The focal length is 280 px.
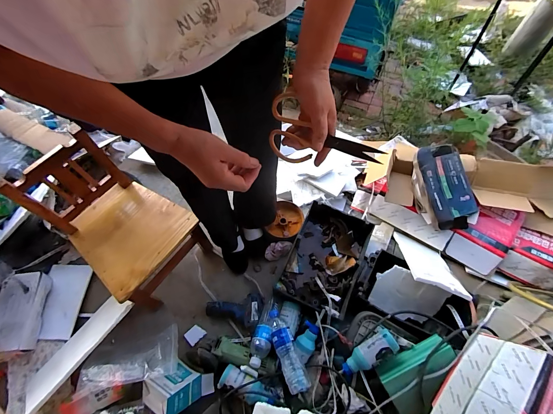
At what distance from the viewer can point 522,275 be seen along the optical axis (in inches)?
40.26

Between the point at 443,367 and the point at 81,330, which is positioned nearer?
the point at 443,367

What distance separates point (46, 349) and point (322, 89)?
117.0cm

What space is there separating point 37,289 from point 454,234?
152.6 centimetres

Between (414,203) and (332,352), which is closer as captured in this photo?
(332,352)

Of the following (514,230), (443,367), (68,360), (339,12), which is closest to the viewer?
(339,12)

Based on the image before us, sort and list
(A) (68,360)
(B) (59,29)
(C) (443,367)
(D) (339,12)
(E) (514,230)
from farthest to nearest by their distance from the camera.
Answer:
(E) (514,230) → (A) (68,360) → (C) (443,367) → (D) (339,12) → (B) (59,29)

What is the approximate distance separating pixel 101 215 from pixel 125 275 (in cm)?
24.4

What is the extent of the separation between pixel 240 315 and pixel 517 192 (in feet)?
3.67

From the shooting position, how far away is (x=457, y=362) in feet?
2.48

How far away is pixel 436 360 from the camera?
0.78m

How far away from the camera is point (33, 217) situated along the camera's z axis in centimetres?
111.9

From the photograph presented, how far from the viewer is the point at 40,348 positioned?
92.9 cm

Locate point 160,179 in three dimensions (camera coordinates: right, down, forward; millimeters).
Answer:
(-523, -125, 1275)

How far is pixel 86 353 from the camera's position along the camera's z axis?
84.9cm

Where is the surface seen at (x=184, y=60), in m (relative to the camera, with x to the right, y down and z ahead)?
(-0.092, -0.146, 0.281)

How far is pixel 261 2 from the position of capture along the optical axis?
9.45 inches

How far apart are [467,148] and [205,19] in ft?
6.38

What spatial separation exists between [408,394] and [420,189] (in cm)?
67.3

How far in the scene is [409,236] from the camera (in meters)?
1.13

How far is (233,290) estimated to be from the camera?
1035mm

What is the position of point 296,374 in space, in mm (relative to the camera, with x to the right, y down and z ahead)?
(57, 465, 782)

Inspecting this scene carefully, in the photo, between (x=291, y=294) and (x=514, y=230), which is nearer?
(x=291, y=294)
